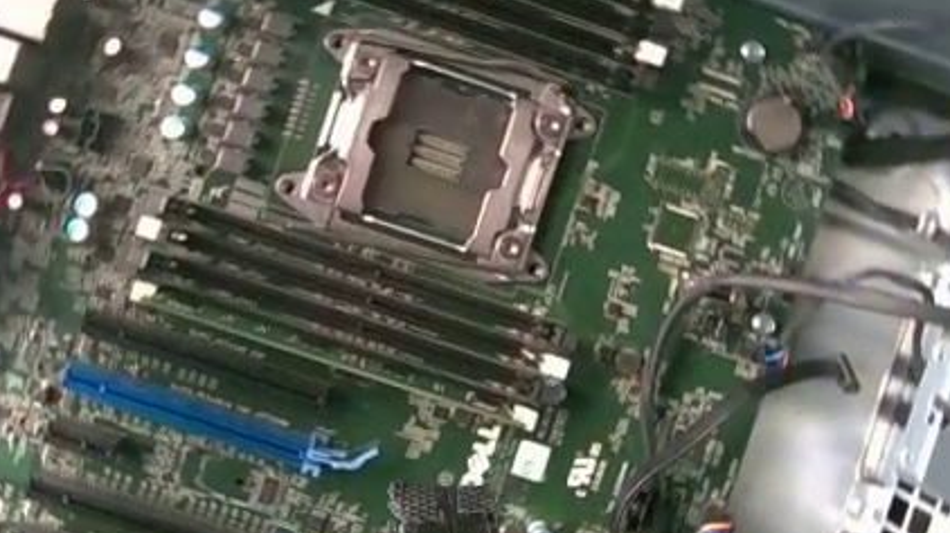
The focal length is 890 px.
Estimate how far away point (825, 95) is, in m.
0.33
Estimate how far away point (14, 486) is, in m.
0.32
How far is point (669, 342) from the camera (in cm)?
32.5
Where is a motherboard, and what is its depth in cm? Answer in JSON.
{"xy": [392, 158], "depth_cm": 32.2}
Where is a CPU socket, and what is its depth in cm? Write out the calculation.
Position in the image: (437, 154)
Endpoints: (325, 124), (549, 182)
Size in pixels = sqrt((549 - 325)**2 + (182 - 124)**2) = 231 px
Physical size ~ 8.4 cm
Depth = focal length * physical size / size in pixels = 890 * 8.4 / 231 = 32.4 cm
